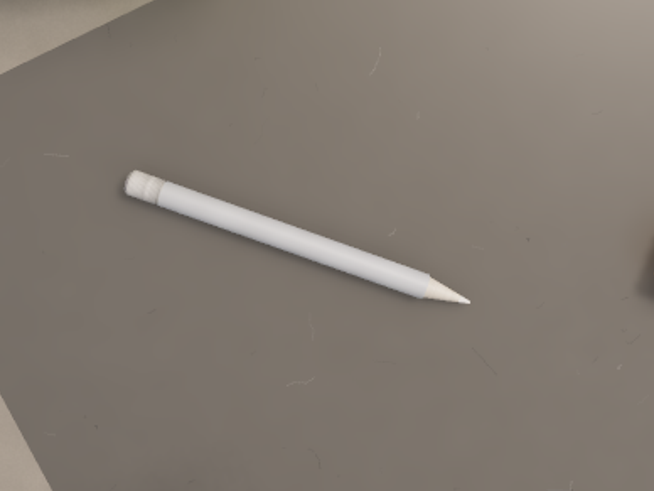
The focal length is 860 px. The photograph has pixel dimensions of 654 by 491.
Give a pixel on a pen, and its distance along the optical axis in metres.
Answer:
(287, 237), 0.270 metres

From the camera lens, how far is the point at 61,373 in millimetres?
291

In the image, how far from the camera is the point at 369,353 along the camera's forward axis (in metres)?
0.284

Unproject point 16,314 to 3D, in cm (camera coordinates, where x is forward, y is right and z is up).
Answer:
(28.8, -10.3, -2.3)

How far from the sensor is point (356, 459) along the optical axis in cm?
29.2

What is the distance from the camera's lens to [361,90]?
0.878ft

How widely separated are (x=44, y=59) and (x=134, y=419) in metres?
0.122

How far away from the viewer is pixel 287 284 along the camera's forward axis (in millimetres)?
281

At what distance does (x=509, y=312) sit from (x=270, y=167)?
0.091 m

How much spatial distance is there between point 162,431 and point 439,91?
0.146 m

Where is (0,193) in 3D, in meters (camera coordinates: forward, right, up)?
(0.280, -0.106, 0.017)

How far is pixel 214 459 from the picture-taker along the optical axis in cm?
29.4

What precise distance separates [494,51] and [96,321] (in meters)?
0.156

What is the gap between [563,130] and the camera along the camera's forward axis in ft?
0.876

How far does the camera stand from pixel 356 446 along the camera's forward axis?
0.291 m
